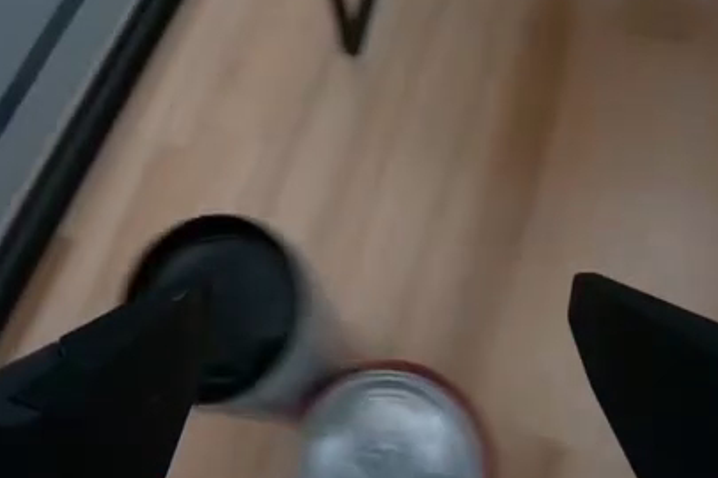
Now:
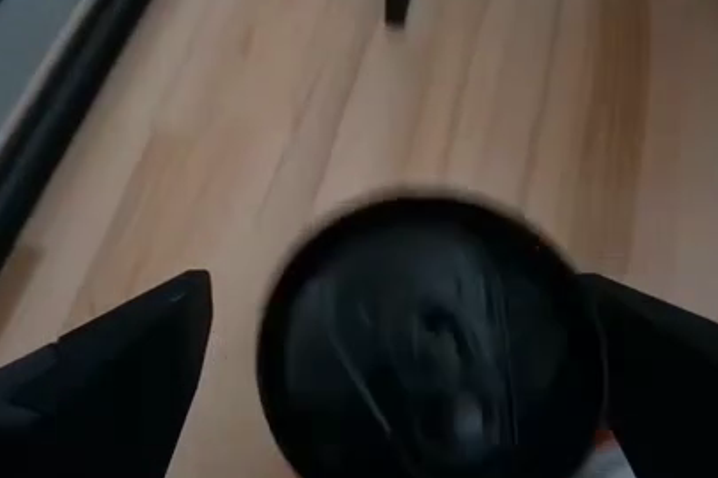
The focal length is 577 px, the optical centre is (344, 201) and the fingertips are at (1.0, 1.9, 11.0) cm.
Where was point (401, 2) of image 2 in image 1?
[356, 36]
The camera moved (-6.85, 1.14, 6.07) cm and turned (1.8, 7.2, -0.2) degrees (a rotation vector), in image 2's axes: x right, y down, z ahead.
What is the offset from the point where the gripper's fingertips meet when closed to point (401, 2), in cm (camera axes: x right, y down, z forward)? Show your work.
In image 1: (356, 36)
Lens distortion: small
With the camera's turn undone = (356, 36) rotated by (-1.8, -7.2, 0.2) degrees = (284, 55)
Shift in x = 284 - 401 = -117 px
Pixels from centre = 284 - 344 = -60 px
Depth = (focal length * move right - pixels from centre * move ahead) / shift = (577 * (-6.85) - (-60) * 6.07) / (-117) = (-3952.45 - (-364.2)) / (-117) = -3588.25 / (-117) = 30.7 cm
Right of the camera = (x - centre x) * depth / focal length = (401 - 344) * 30.7 / 577 = 3.0 cm
Down from the camera = (y - centre y) * depth / focal length = (2 - 201) * 30.7 / 577 = -10.6 cm
Offset = (right, down, depth) - fingertips = (3.0, -10.6, 30.7) - (1.0, 1.9, 11.0) = (2.0, -12.5, 19.7) cm
If I closed now, would that point be between the fingertips? no
